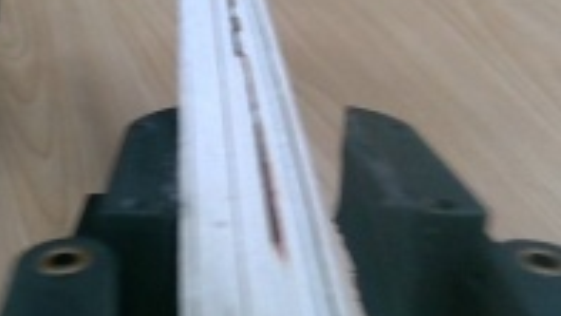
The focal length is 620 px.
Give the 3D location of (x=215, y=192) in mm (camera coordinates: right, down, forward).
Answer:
(-8, 4, 74)

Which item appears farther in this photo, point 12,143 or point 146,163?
point 12,143

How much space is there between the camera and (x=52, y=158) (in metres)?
0.251

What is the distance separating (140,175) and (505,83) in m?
0.248

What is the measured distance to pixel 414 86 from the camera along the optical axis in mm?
290

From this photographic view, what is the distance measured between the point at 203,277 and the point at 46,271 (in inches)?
0.64

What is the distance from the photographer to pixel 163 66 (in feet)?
0.977

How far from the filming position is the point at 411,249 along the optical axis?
0.239 ft

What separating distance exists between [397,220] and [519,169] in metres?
0.198

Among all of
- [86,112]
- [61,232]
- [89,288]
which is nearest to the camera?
[89,288]

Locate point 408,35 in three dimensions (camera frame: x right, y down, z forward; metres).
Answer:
(0.064, -0.063, 0.321)

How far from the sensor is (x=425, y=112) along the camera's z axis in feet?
0.911

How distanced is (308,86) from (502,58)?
9.6 centimetres

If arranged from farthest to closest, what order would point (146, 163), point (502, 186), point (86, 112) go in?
point (86, 112) > point (502, 186) > point (146, 163)

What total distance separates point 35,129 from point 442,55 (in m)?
0.195

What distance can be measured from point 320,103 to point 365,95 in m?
0.022

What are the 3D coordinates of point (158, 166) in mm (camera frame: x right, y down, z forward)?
(-16, 1, 81)

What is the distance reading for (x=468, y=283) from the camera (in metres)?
0.074

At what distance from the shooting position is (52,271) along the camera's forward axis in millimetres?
63

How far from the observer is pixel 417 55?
1.008ft

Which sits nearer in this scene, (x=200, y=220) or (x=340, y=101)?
(x=200, y=220)

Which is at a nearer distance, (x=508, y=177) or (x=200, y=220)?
(x=200, y=220)

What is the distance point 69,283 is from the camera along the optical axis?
0.061m
